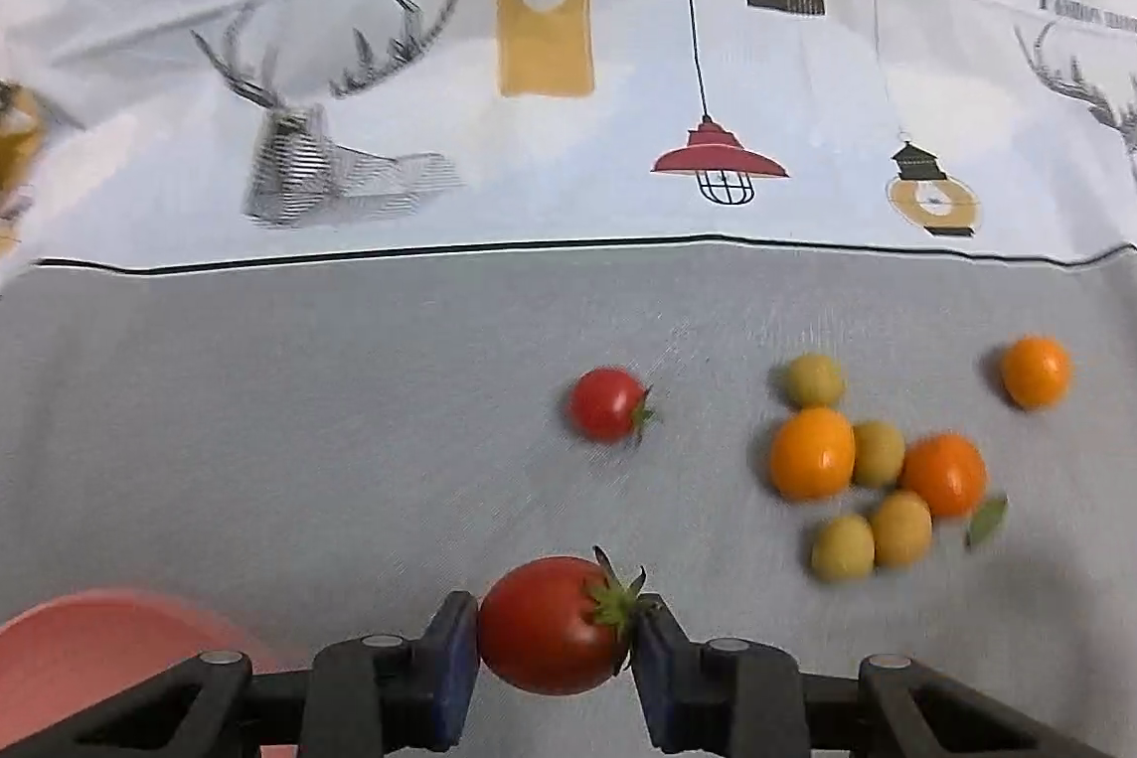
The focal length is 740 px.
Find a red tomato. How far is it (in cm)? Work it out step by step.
Position in the image: (608, 406)
Opposite edges: (570, 412), (647, 395)
Size in pixels = √((647 - 570)² + (412 - 395)²) = 79 px
True size ≈ 3.4 cm
Depth = focal length · true size / size in pixels = 740 · 3.4 / 79 = 31.8 cm
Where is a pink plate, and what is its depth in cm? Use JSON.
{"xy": [68, 653], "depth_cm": 23.8}
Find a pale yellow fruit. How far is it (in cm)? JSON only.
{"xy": [846, 549], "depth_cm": 27.3}
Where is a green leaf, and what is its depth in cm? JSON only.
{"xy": [989, 519], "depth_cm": 29.8}
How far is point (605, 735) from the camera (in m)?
0.248
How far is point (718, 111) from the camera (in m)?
0.430
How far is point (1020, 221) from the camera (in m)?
0.397
